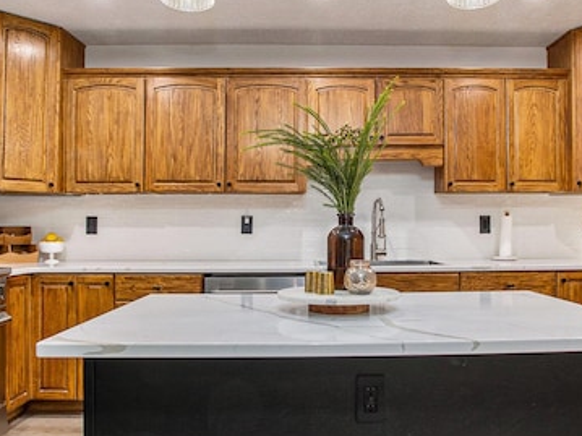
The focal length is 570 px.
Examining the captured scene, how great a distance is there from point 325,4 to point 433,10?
666mm

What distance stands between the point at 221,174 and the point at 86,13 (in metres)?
1.27

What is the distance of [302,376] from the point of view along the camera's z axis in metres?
1.43

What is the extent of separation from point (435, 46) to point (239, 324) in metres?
3.26

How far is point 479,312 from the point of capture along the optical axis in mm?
1668

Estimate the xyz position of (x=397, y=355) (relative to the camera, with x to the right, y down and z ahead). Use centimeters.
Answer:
(25, 33, 133)

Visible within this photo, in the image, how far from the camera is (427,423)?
4.68 ft

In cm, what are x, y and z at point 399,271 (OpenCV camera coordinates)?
(66, 33, 343)

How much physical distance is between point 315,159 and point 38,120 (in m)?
2.67

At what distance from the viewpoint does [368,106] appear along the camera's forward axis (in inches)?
151

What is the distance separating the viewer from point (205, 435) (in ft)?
4.68

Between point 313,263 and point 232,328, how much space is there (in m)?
2.38

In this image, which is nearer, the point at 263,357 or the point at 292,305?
the point at 263,357

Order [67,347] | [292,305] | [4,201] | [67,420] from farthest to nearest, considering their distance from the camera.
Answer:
[4,201] > [67,420] > [292,305] > [67,347]

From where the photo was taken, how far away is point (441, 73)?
12.5 feet

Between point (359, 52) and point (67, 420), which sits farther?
point (359, 52)

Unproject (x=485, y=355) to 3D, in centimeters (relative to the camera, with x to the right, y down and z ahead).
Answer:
(50, 36, 144)

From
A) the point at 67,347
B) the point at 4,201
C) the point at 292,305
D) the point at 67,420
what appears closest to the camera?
the point at 67,347

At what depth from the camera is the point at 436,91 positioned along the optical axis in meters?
3.83

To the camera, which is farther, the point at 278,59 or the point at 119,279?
the point at 278,59

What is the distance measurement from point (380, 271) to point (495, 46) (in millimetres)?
1949

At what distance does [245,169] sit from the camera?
12.5 feet

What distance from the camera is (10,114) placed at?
11.7 ft
